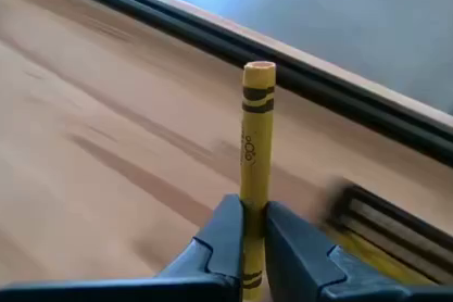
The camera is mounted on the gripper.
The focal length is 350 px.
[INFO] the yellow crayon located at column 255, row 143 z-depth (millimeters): 96
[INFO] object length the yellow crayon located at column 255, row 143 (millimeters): 70
